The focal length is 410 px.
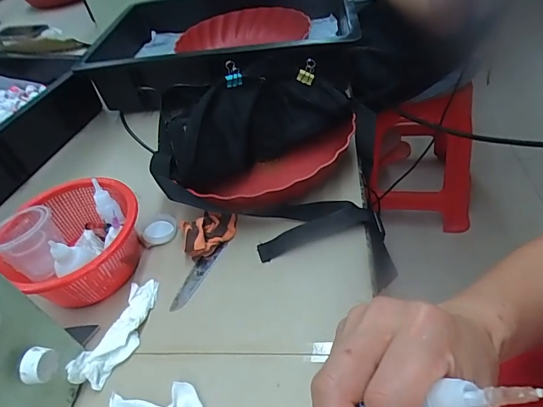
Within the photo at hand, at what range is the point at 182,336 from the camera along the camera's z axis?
0.386 meters

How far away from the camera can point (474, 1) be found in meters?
0.915

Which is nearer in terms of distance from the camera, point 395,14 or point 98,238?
point 98,238

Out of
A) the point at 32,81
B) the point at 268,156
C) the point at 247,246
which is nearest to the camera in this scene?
the point at 247,246

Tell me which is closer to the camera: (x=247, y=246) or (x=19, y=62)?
(x=247, y=246)

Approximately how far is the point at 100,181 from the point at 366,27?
76.4 centimetres

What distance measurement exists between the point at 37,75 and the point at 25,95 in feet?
0.170

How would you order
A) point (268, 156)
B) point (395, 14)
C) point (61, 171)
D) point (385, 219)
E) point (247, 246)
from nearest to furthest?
point (247, 246), point (268, 156), point (61, 171), point (395, 14), point (385, 219)

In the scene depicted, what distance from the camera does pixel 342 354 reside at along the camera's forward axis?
0.177 metres

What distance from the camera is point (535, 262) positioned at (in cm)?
32.1

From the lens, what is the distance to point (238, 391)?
0.342 m

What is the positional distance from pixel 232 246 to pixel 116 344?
0.499 ft

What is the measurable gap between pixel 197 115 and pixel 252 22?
1.454ft

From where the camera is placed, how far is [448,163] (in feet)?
3.818

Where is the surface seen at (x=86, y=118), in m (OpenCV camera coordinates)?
(-0.319, -0.146, 0.697)

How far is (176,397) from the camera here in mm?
338

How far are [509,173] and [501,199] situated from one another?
0.289ft

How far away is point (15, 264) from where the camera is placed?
417mm

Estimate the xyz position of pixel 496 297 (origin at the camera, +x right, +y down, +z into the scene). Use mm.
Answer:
(147, 61, 264)

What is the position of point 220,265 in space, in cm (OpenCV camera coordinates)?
(-5.5, 6.7, 43.9)

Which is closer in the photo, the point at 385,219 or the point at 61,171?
the point at 61,171

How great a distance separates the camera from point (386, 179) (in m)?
1.360

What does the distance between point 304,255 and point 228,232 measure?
9.4 cm
